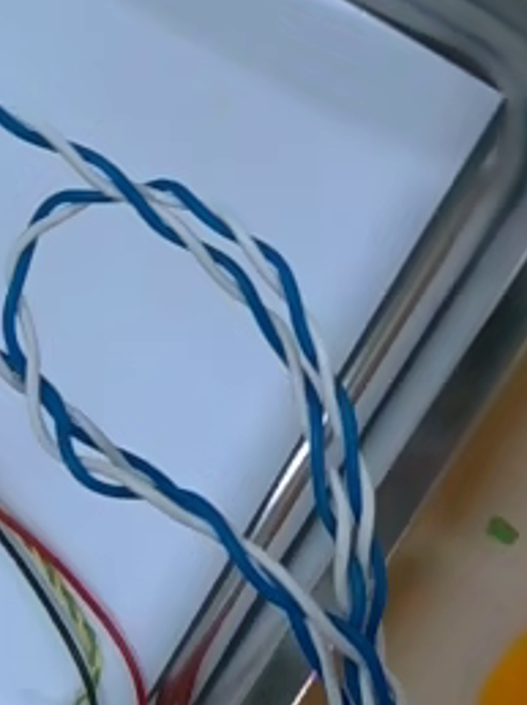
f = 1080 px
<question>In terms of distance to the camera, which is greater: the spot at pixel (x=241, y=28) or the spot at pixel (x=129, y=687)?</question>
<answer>The more distant is the spot at pixel (x=129, y=687).</answer>
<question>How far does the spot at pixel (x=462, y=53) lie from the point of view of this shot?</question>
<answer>Around 0.227 m.</answer>
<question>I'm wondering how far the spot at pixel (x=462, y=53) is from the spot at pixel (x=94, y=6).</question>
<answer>Best guess: 0.081 m.</answer>
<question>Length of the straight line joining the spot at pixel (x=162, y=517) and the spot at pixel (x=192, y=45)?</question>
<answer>My estimate is 0.113 m.</answer>
